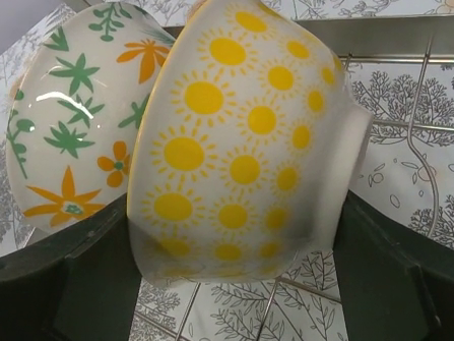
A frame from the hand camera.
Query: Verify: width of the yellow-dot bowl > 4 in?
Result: Nope
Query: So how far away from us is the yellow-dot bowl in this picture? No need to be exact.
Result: Looking through the camera, the yellow-dot bowl is about 4 in away.
